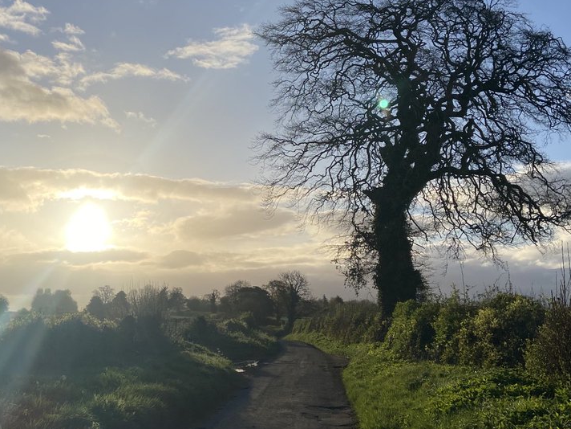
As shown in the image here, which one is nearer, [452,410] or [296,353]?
[452,410]

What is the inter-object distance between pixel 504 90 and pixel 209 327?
24751 mm

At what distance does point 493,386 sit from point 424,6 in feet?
54.8

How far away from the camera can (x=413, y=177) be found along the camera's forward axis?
23.5m

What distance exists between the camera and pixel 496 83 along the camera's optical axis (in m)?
23.1

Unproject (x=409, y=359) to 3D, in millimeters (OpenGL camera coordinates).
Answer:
(4101, -4817, -21033)

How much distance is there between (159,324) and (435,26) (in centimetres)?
1756

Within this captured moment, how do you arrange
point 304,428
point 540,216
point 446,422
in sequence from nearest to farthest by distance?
point 446,422, point 304,428, point 540,216

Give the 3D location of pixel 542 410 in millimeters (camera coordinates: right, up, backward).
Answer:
(3413, -2592, -8596)

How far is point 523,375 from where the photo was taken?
12.2 meters

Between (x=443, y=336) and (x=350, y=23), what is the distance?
12.4m

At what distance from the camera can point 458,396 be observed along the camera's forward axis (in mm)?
11248

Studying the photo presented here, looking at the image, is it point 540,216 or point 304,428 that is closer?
point 304,428

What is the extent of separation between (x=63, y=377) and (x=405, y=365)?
1028 centimetres

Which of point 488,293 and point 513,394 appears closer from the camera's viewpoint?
point 513,394

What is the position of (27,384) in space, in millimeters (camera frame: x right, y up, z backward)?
(-5859, -3841, -13493)

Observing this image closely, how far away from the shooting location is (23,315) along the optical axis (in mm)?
22183

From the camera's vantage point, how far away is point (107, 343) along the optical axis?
22.5 meters

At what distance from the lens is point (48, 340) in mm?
19940

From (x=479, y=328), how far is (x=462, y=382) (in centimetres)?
396

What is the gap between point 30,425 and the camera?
9.53m

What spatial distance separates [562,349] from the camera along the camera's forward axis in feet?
37.6

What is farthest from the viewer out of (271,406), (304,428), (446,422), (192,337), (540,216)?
(192,337)
